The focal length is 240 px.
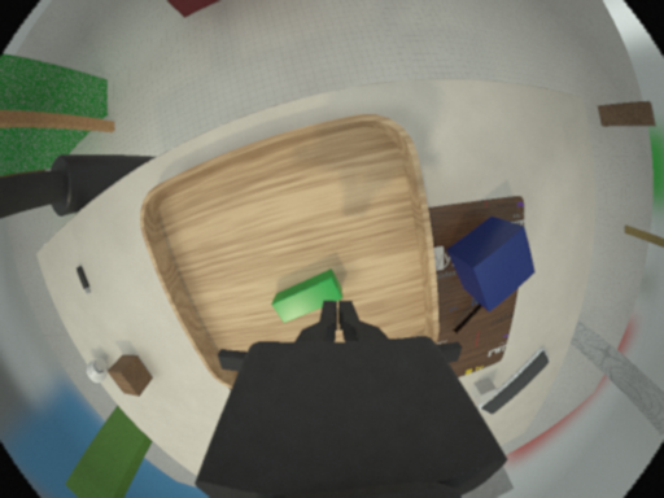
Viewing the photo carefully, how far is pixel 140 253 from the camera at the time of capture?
8.40 inches

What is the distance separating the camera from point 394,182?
194mm

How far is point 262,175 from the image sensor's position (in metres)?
0.19

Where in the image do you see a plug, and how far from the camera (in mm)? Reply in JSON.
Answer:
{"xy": [83, 279], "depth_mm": 216}

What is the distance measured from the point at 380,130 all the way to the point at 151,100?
4.683ft

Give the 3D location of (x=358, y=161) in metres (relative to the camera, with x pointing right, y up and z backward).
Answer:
(0.022, 0.073, -0.189)

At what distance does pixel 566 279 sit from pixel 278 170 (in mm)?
413

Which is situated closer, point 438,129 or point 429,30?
point 438,129

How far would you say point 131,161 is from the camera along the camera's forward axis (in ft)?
0.96

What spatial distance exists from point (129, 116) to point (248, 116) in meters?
1.46

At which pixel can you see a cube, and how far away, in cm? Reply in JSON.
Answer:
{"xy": [483, 391], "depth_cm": 25.4}

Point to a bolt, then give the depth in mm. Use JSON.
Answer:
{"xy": [467, 318], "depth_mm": 226}

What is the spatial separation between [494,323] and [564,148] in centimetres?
24.9

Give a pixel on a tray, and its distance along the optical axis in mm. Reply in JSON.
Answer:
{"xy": [296, 235], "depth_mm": 207}

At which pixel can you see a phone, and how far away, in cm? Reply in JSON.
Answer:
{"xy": [516, 381], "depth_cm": 27.5}

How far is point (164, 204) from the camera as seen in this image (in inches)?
7.70

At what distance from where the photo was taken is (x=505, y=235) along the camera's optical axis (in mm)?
167

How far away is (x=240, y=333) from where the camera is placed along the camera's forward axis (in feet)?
0.78

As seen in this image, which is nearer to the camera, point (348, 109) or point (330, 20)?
point (348, 109)

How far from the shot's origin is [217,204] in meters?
0.20

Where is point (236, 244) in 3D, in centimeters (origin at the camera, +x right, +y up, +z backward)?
(-8.8, 0.4, -20.8)

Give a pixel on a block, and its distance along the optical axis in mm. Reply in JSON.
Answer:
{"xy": [308, 296], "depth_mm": 199}

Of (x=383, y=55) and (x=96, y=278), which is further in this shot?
(x=383, y=55)
